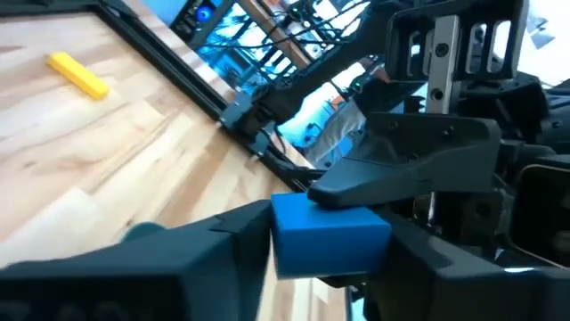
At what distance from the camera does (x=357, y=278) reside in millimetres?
99

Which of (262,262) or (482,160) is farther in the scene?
(482,160)

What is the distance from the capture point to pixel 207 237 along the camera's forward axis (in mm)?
61

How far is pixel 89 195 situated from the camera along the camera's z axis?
13.20 inches

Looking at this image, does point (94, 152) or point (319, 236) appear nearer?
point (319, 236)

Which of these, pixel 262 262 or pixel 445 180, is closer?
pixel 262 262

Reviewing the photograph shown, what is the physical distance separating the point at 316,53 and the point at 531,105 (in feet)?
6.326

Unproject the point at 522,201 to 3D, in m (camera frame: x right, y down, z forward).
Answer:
(0.114, 0.019, 0.139)

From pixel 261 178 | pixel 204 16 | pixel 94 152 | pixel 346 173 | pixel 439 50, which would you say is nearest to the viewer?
pixel 346 173

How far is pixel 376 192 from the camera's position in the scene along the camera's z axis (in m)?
0.102

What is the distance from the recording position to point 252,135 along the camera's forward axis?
63.8 cm

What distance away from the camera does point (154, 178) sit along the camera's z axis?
0.419 meters

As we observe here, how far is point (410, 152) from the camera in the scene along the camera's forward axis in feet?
0.437

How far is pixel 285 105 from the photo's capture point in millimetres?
591

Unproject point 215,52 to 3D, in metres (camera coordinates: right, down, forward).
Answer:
(-0.634, -0.979, 2.534)

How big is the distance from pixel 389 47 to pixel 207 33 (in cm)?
203.8

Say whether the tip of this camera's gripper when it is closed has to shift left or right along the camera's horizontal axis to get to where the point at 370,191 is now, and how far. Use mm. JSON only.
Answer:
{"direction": "right", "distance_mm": 19}

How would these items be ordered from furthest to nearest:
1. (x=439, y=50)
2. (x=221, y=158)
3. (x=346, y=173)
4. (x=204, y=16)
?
(x=204, y=16)
(x=221, y=158)
(x=439, y=50)
(x=346, y=173)

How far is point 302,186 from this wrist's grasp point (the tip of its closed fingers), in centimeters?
59.5

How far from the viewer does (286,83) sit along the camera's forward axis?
570mm

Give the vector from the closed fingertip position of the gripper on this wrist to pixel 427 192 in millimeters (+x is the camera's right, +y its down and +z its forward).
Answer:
(45, -8, 3)

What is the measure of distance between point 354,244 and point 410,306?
0.021 meters

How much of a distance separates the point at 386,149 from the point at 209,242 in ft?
0.333

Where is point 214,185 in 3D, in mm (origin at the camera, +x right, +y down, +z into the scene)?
(-129, 38, 506)

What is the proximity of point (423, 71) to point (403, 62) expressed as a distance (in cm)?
1.2

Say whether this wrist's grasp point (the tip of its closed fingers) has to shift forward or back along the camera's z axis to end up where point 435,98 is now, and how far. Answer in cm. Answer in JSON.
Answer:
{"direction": "forward", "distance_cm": 2.9}

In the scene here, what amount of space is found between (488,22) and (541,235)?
3.96 inches
